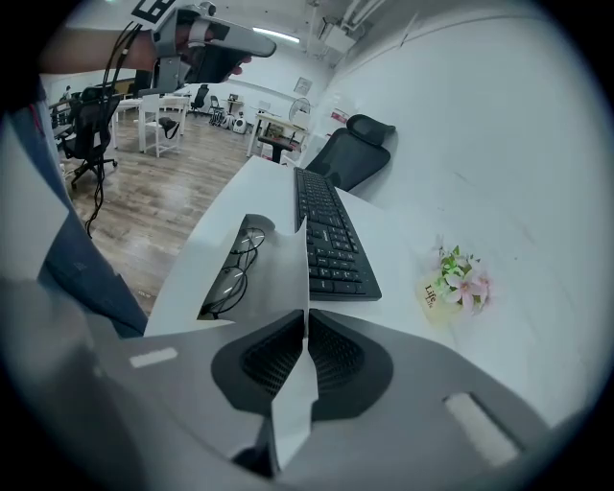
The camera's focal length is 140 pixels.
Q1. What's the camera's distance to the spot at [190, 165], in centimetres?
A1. The depth is 140.4 centimetres.

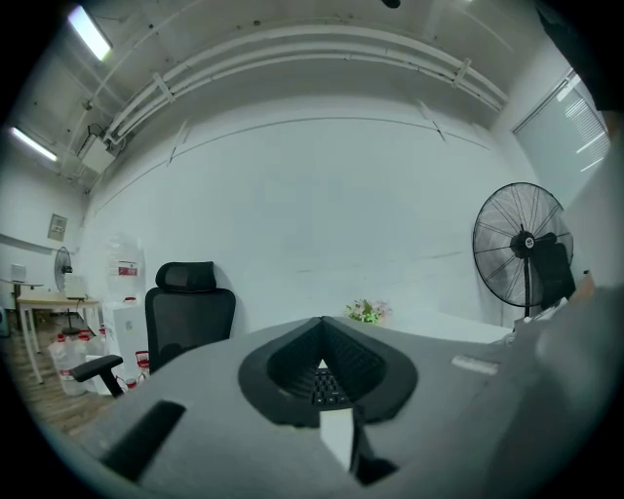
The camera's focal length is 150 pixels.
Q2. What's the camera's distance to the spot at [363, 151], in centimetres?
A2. The depth is 81.1 centimetres.

